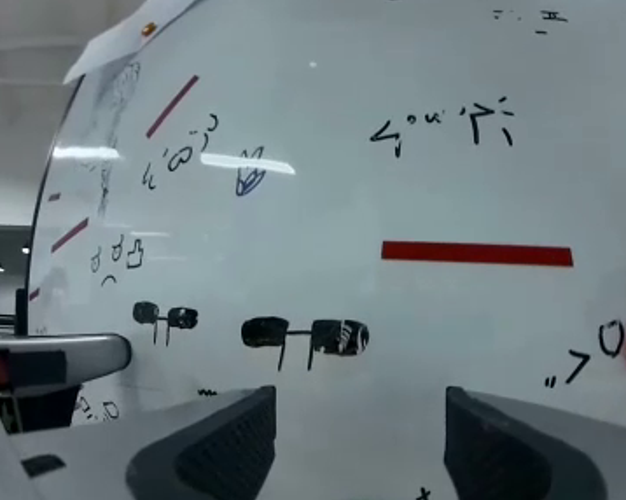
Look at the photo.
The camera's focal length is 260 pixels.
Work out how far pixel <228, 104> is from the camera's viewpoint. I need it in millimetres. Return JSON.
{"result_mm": 212}
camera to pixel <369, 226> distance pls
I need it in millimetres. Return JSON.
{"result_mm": 146}
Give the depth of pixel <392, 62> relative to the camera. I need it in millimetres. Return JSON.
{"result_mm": 162}
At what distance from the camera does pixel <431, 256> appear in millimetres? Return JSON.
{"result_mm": 130}
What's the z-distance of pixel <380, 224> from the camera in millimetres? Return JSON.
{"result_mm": 144}
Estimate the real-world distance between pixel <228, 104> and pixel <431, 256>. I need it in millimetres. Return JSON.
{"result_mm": 205}
